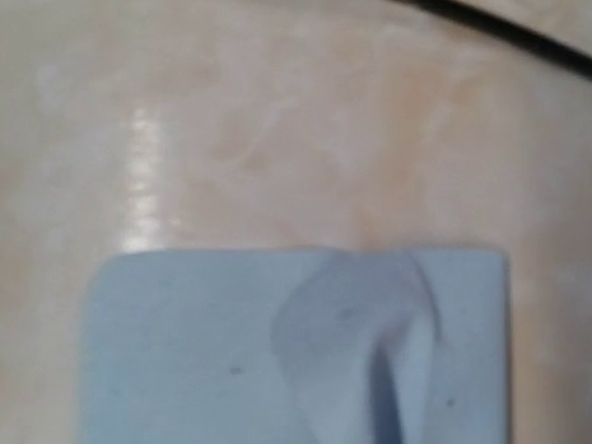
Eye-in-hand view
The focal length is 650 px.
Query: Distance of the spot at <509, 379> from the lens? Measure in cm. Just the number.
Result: 12
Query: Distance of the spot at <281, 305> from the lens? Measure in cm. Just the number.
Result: 13
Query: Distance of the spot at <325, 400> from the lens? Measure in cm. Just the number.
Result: 12
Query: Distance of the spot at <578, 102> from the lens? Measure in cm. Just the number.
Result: 14
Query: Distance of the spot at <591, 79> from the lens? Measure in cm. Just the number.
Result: 14
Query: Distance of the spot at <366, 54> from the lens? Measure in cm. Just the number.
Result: 14
